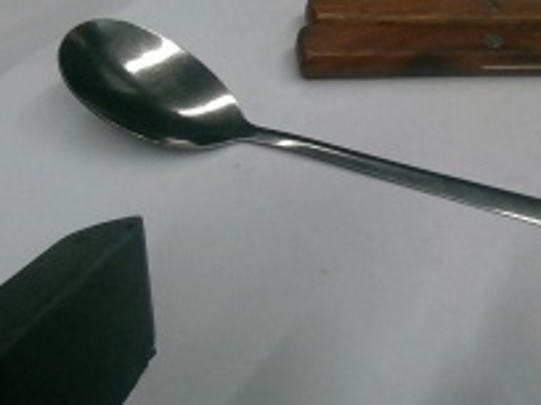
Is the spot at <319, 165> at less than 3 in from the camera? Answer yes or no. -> no
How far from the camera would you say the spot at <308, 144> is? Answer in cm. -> 16.5
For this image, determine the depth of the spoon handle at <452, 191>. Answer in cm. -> 15.5
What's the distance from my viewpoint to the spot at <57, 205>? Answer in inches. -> 6.1
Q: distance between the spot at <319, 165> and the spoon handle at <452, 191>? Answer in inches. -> 1.5
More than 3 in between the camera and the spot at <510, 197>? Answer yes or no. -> yes
